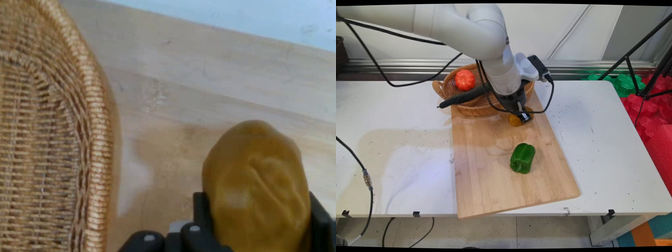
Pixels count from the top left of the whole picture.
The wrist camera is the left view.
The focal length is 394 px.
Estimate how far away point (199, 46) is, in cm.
27.9
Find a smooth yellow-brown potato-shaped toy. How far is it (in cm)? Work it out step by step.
Pixel: (257, 197)
Opposite edges: (208, 198), (309, 198)
Size in the image = 309 − 208 = 101 px
True size ≈ 4.0 cm
Distance = focal length × true size ÷ size in the image = 394 × 4.0 ÷ 101 = 15.6 cm
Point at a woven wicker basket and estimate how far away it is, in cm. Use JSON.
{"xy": [43, 152], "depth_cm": 28.3}
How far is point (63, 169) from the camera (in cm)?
27.7
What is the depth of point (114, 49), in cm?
28.9
